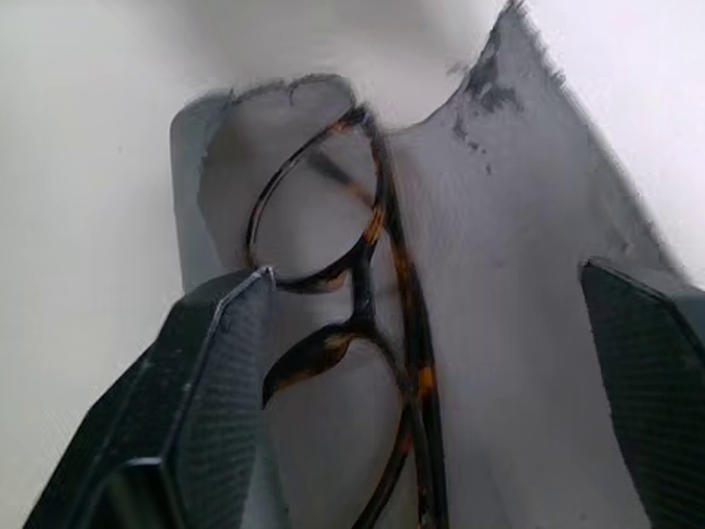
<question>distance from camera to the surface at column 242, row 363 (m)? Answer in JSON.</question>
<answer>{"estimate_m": 0.081}</answer>
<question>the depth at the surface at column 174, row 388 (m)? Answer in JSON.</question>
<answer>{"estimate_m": 0.065}</answer>
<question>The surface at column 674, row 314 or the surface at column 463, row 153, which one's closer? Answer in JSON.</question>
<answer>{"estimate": "surface at column 674, row 314"}</answer>
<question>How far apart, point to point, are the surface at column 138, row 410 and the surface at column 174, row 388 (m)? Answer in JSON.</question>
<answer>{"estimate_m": 0.004}</answer>
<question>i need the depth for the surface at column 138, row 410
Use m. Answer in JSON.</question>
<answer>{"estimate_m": 0.064}</answer>
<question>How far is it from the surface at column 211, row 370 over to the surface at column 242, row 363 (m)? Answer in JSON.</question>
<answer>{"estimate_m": 0.012}</answer>
